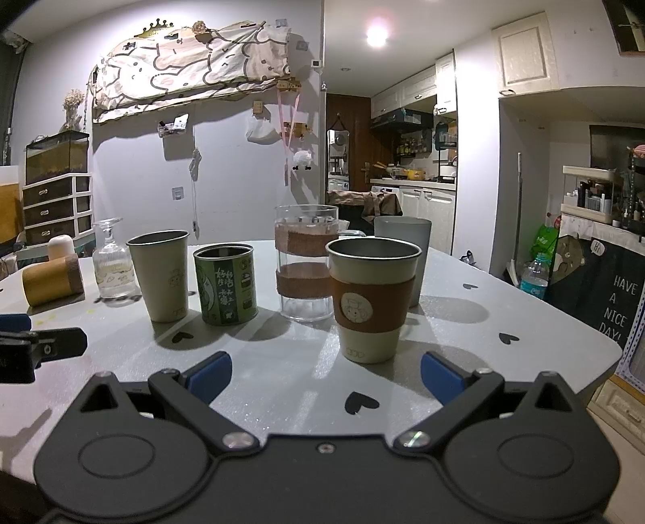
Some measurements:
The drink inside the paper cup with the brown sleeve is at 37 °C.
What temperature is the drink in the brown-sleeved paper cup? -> 37 °C
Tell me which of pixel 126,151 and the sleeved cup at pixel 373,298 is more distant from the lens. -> pixel 126,151
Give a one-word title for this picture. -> Cups
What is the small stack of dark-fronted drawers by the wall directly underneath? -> It is under a dark, clear-sided tank or box.
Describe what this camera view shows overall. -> A black gripper with blue pads reaches toward a white table holding several cups, a green can and glass containers. One more cup lies on its side at the left. Behind the table are a wall with a cartoon-patterned cloth, a small set of drawers and a kitchen area.
